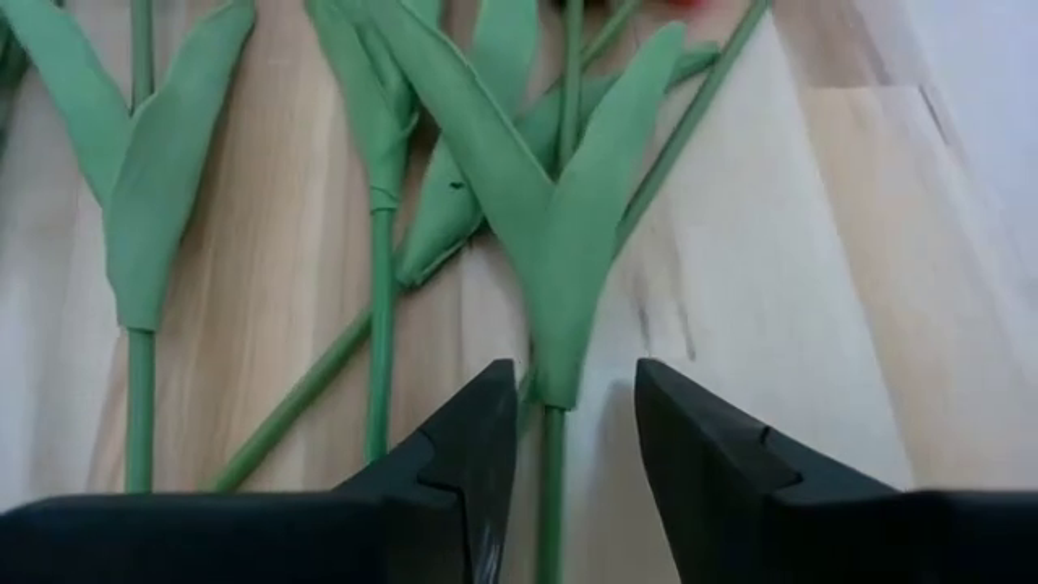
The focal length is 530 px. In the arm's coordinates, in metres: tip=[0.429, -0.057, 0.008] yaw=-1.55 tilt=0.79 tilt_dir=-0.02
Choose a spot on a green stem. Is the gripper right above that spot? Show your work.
Green stem: pixel (552, 471)
Where the gripper would land: (576, 385)
Error right in the picture: about -0.004 m
Error up in the picture: about -0.017 m
Picture right, in the arm's axes = (cos(yaw), sin(yaw)) = (cos(-1.55), sin(-1.55)) = (0.021, -1.000)
Picture up, in the arm's axes = (-sin(yaw), cos(yaw)) = (1.000, 0.021)
Move = error right * picture right + error up * picture up = -0.004 * (0.021, -1.000) + (-0.017) * (1.000, 0.021) = (-0.017, 0.004) m
New position = tip + move = (0.429, -0.057) + (-0.017, 0.004) = (0.412, -0.053) m
Length of the move = sqrt((-0.017)^2 + 0.004^2) = 0.017 m
Lined up (within 0.02 m)? 0.017 < 0.02, so yes
